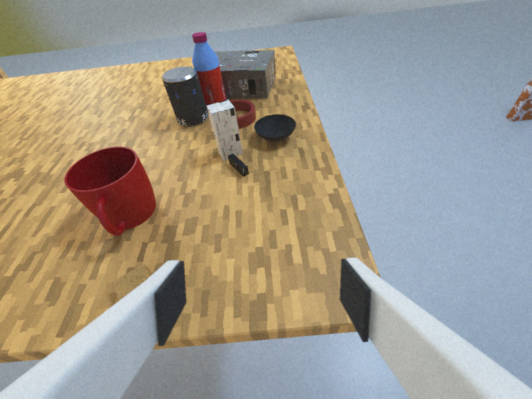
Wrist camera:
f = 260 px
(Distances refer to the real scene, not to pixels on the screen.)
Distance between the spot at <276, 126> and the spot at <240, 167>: 156 mm
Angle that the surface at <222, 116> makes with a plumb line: 0 deg
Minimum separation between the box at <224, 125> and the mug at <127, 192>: 135 mm
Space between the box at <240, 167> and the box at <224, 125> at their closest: 10 mm
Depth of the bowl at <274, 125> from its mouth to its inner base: 25 mm
